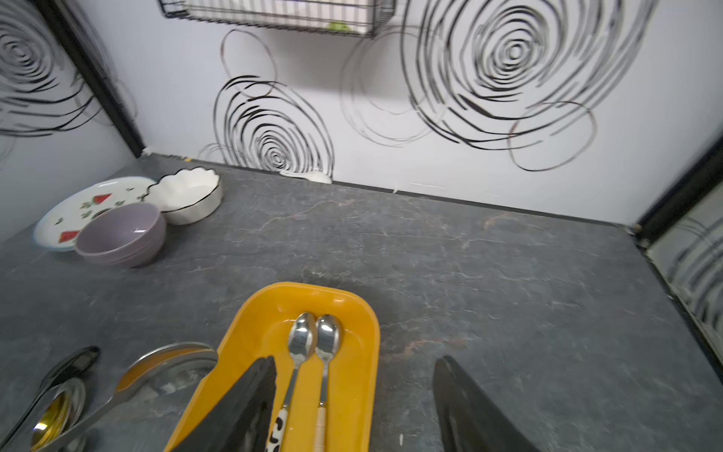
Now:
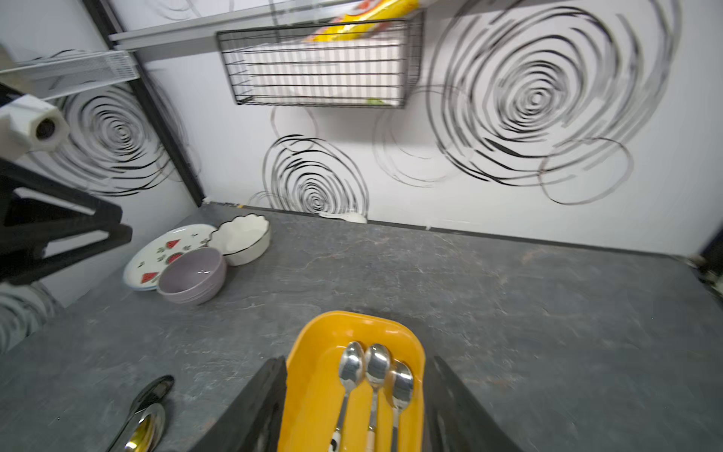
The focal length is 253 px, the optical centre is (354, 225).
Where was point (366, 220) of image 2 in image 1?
[331, 181]
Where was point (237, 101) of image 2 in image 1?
[166, 13]
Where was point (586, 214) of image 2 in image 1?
[548, 181]
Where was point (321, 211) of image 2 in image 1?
[282, 169]
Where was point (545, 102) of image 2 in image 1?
[522, 57]
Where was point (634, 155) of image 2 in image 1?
[599, 122]
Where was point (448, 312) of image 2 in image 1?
[410, 275]
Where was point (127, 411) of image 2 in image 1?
[37, 388]
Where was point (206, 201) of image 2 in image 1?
[146, 152]
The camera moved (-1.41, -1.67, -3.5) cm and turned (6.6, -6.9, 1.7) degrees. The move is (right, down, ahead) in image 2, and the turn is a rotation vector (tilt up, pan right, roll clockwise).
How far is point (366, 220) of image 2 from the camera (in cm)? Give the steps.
Same point in image 1: (331, 181)
Lens distortion: small
Corrected for the turn = (331, 181) rotated by (-6.6, 6.9, -1.7) degrees = (361, 211)
Disparity in y = 211 - 220 = -9 px, too small to triangulate
Estimated depth: about 64.2 cm
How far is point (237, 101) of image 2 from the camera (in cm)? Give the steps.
Same point in image 1: (166, 13)
Lens distortion: small, but non-square pixels can throw off triangulation
Estimated depth: about 39.1 cm
